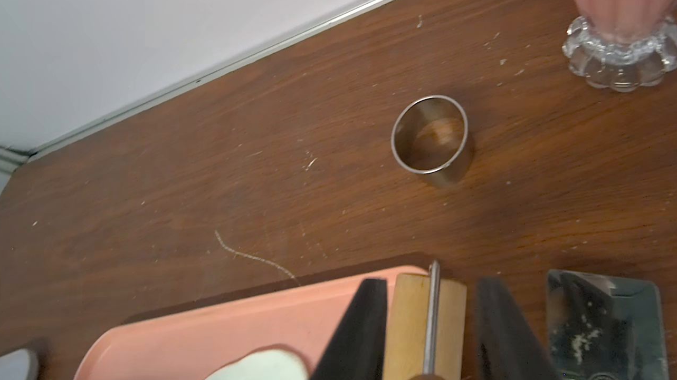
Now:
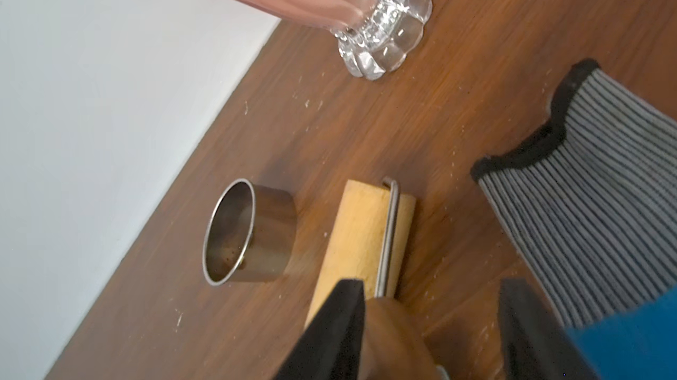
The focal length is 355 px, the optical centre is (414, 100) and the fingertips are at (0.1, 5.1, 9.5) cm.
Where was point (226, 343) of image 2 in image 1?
[373, 208]
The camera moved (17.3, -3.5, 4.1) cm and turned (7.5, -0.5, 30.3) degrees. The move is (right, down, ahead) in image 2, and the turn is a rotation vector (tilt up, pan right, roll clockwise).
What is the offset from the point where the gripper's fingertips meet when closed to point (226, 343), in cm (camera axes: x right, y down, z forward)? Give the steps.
In image 1: (373, 208)
Lens distortion: small
Corrected for the turn = (373, 208) rotated by (-7.5, 0.5, -30.3) degrees = (450, 265)
Disparity in x = 450 − 226 = 224 px
Pixels from centre = 450 − 414 = 36 px
Depth = (focal length × move right − pixels from centre × move ahead) / disparity = (355 × 17.3 − 36 × 4.1) / 224 = (6141.5 − 147.6) / 224 = 5993.9 / 224 = 26.8 cm
Right of the camera ≈ -14.4 cm
Down from the camera ≈ 17.2 cm
Offset = (right, down, depth) − fingertips = (-14.4, 17.2, 26.8) − (0.1, 5.1, 9.5) = (-14.5, 12.1, 17.3) cm
Would closing now pinch that exact spot? no
